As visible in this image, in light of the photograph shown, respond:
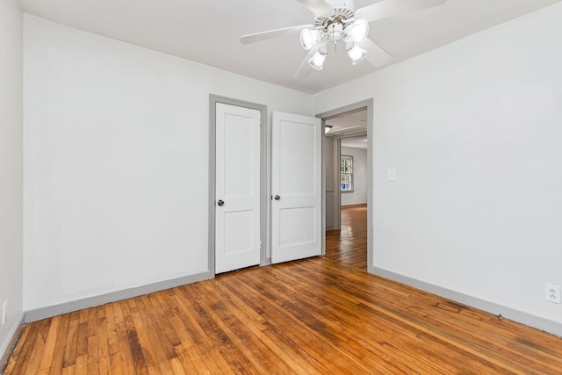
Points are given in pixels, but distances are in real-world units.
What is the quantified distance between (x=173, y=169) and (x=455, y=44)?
3028 millimetres

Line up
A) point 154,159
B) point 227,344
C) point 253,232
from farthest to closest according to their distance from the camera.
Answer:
point 253,232 > point 154,159 > point 227,344

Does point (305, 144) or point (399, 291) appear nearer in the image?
point (399, 291)

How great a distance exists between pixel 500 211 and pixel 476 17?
159cm

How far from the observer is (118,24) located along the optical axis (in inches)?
89.7

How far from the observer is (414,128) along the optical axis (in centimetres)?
287

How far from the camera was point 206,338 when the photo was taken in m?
1.92

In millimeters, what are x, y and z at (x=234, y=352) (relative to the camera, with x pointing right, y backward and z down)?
(-302, -1763, 1083)

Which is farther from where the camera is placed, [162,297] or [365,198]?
[365,198]

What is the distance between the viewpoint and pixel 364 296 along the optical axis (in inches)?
103

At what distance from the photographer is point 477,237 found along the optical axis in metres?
2.41

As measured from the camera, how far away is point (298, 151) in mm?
3793

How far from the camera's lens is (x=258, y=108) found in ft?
11.5

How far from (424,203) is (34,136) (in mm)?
3581

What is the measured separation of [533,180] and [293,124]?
2.56 meters

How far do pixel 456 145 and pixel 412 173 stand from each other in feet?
1.62

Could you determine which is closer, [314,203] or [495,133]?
[495,133]

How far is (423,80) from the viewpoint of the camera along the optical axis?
278 cm

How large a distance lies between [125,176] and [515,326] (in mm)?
3553

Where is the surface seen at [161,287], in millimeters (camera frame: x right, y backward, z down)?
(-1235, -2770, 1032)

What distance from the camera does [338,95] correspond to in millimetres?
3701

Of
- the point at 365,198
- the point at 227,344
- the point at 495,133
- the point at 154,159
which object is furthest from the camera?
the point at 365,198

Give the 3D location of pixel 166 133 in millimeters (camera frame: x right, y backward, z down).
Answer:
(-1194, -2801, -558)
